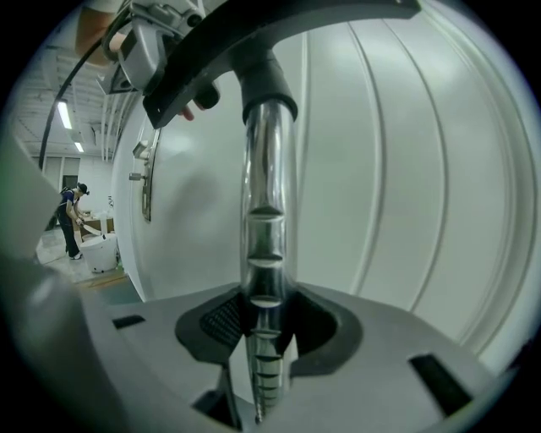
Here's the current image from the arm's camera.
(1) I'd like the distance from the camera to the spot at 167,223. Use inches.
Solution: 10 inches from the camera.
(2) Along the viewing direction, how far away is the spot at 222,290 in inches?
Solution: Roughly 3 inches.
(3) how far is the spot at 191,141 from the spot at 167,223 in real life
Use inches.
Solution: About 8 inches, straight-line.
(4) In this photo, does the spot at 191,141 lie less than 4 inches from the point the shot was taken from?
Solution: no
(5) Kindly provide the distance between the spot at 215,212 and the spot at 222,290. Use inches.
Solution: Around 5 inches, point to point.
(6) Which of the two, the spot at 258,286 or the spot at 229,195, is further from the camera?
Solution: That's the spot at 229,195.
(7) From where the camera stands, is the spot at 215,212 or the spot at 276,225 closer?
Solution: The nearer one is the spot at 276,225.
(8) Measure the spot at 258,286 to the spot at 229,195, straight line. Use inches.
Solution: Close to 5 inches.
